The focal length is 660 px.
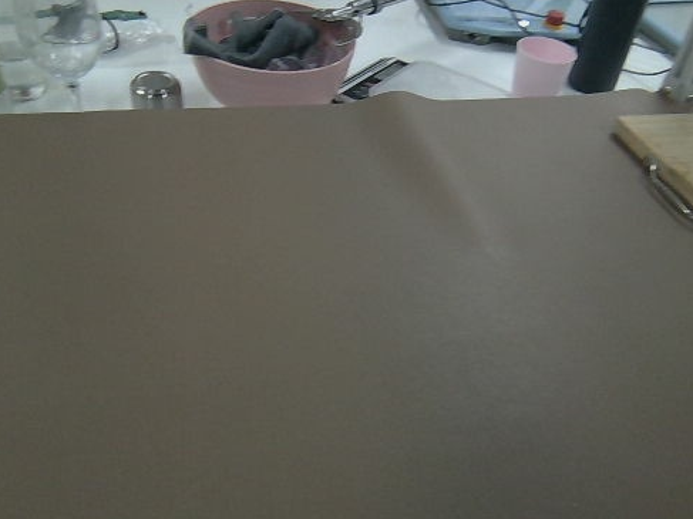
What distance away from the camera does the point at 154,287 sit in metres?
0.449

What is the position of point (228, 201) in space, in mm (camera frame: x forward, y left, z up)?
(525, 93, 46)

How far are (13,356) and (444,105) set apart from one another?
45.7 cm

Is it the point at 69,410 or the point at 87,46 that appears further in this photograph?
the point at 87,46

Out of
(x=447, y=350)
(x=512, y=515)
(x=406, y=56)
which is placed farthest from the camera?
(x=406, y=56)

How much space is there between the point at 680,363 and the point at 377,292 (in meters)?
0.213

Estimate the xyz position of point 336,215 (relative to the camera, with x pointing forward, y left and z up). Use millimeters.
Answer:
(525, 8, 35)

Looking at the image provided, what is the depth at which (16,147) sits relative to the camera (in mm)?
547

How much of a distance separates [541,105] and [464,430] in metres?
0.421

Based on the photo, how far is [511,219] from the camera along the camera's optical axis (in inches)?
21.48

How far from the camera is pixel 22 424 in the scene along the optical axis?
14.36 inches

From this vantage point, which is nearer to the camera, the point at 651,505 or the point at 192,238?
the point at 651,505

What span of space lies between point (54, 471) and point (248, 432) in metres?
0.102

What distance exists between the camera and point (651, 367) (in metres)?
0.441

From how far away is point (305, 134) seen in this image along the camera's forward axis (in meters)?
0.606

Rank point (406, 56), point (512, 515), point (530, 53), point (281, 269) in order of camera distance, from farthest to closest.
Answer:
point (406, 56) → point (530, 53) → point (281, 269) → point (512, 515)

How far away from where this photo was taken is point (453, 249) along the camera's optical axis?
50.9cm

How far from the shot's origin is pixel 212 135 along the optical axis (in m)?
0.589

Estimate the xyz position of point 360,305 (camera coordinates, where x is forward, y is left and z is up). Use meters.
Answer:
(0.456, -0.010, -0.032)

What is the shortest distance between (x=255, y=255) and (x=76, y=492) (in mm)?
203

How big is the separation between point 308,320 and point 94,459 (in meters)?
0.155

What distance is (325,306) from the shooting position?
452 millimetres

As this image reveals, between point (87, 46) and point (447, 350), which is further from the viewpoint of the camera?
point (87, 46)
